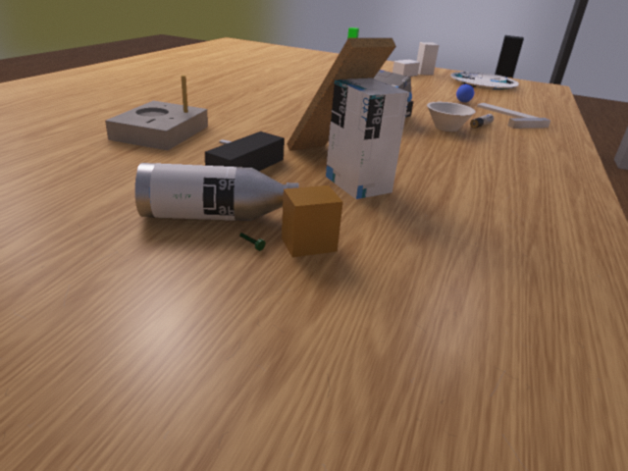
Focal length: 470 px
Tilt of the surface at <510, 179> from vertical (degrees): 90
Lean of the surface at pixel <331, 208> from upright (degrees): 1
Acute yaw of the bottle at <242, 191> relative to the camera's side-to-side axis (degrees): 3
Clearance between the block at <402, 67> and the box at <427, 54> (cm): 1.9
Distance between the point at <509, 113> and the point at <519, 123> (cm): 9.5
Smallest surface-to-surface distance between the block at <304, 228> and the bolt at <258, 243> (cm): 2.2
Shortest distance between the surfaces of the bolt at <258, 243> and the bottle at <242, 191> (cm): 2.3
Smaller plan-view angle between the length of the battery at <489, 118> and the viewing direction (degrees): 42
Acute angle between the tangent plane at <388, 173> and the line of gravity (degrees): 0
